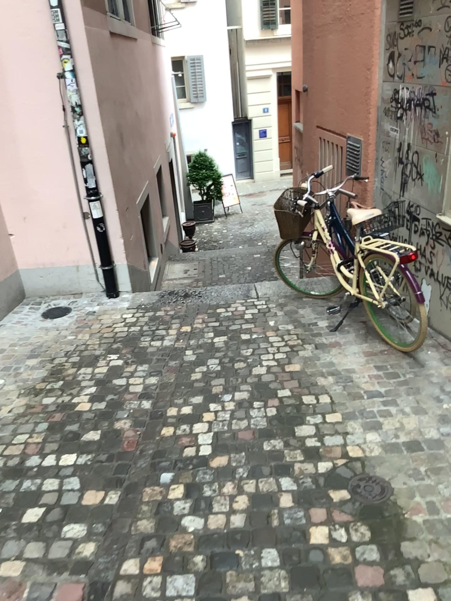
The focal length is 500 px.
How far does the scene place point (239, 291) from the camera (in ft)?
16.1

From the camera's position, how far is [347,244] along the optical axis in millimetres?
3959

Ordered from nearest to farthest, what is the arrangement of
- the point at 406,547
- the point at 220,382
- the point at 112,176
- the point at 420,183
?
the point at 406,547
the point at 220,382
the point at 420,183
the point at 112,176

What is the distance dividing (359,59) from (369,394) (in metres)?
3.15

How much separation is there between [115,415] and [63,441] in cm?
33

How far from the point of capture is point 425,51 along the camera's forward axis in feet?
11.0

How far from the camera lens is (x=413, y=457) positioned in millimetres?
2336

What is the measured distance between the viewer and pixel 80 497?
2.30 metres

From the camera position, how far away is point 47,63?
13.6 feet

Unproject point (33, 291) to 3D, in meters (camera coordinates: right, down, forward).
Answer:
(-1.91, -0.03, 4.97)

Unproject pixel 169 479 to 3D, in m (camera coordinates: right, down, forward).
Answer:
(-0.26, 0.88, 2.38)

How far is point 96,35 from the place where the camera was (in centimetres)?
448

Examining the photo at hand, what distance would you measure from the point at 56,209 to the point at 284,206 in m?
2.12

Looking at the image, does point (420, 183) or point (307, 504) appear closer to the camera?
point (307, 504)

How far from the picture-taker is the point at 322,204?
13.7 feet

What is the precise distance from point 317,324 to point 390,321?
551 mm

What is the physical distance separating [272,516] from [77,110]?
3.63 m

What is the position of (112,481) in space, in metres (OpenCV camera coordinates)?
(-0.54, 0.90, 2.40)

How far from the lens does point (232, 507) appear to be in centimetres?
217

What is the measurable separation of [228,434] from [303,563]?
0.90 meters

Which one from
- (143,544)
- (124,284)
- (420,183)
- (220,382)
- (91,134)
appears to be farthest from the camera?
(124,284)

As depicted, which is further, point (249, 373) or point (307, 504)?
point (249, 373)

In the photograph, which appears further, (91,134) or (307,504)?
(91,134)
